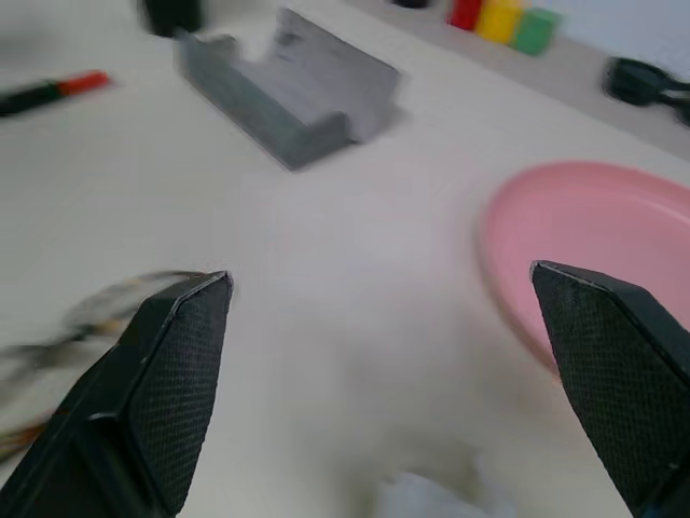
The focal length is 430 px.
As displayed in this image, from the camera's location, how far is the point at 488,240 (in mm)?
250

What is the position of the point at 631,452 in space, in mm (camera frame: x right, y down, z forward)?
(47, 31, 68)

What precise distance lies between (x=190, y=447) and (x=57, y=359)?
0.15 metres

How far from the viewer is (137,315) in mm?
72

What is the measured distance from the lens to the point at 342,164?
1.021 ft

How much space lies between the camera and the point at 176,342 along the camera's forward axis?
0.231 feet

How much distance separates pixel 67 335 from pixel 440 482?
0.17 m

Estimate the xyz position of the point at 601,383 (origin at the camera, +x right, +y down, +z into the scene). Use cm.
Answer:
(4.7, 2.2, 7.6)

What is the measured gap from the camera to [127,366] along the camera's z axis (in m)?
0.06

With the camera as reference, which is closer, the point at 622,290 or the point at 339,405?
the point at 622,290

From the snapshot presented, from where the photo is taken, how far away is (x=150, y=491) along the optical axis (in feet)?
0.20

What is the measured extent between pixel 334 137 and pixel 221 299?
0.24 metres

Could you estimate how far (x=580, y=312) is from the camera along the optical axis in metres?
0.08

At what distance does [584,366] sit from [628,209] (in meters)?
0.27

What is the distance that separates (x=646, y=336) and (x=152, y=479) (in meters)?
0.08

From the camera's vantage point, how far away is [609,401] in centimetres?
7.3

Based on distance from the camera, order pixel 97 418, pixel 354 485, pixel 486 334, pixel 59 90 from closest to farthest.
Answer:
pixel 97 418 < pixel 354 485 < pixel 486 334 < pixel 59 90

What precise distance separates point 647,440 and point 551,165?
276 millimetres

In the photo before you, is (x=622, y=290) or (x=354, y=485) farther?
(x=354, y=485)

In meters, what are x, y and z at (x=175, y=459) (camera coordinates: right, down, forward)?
(-0.027, 0.033, 0.068)

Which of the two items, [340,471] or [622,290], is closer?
[622,290]

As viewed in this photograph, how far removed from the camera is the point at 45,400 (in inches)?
6.75

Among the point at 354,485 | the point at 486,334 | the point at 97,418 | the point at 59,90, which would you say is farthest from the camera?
the point at 59,90
